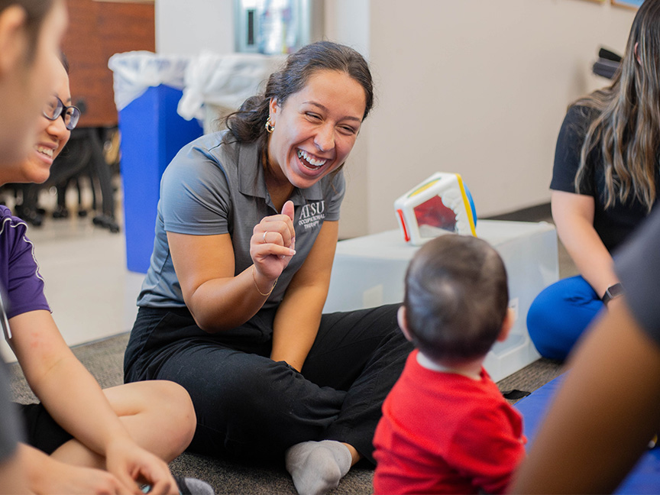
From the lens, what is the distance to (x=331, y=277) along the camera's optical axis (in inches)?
68.5

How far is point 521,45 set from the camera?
3959 millimetres

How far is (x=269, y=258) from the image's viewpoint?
3.61 feet

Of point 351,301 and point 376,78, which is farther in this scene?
point 376,78

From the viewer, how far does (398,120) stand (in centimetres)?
316

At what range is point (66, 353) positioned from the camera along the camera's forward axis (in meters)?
0.98

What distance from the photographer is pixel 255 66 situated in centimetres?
255

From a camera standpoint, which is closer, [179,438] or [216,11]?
[179,438]

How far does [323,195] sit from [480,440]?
0.82m

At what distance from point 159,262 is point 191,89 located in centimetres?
139

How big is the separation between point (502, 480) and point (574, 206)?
116cm

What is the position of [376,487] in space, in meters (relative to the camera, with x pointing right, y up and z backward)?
(0.05, -0.27, -0.76)

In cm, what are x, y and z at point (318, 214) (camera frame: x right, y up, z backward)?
(-2, 7, -141)

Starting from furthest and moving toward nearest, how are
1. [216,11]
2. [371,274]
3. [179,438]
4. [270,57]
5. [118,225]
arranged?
[118,225] → [216,11] → [270,57] → [371,274] → [179,438]

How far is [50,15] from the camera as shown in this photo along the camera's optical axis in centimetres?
53

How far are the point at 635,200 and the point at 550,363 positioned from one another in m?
0.48

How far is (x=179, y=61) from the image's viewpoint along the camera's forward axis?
262 cm

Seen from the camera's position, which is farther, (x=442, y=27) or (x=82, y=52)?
(x=82, y=52)

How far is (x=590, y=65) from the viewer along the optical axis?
4.77 meters

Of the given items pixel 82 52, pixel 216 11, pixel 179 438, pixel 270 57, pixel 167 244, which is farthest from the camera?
pixel 82 52

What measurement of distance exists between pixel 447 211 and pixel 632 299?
54.3 inches

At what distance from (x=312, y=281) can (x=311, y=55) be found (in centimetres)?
46

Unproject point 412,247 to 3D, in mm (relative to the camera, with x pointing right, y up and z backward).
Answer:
(212, -1, -1775)
